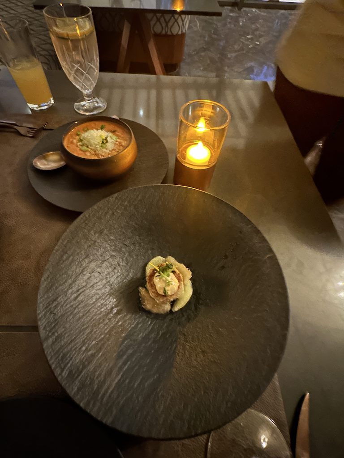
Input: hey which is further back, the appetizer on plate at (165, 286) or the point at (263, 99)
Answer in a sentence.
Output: Comparing how far the appetizer on plate at (165, 286) and the point at (263, 99) are from the camera, the farther is the point at (263, 99).
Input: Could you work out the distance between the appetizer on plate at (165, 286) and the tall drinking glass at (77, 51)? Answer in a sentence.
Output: Going straight from the appetizer on plate at (165, 286) to the tall drinking glass at (77, 51) covers 44.3 centimetres.
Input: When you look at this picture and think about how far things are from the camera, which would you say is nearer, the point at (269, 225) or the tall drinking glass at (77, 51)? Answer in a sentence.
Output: Of the point at (269, 225) and the tall drinking glass at (77, 51), the camera is closer to the point at (269, 225).
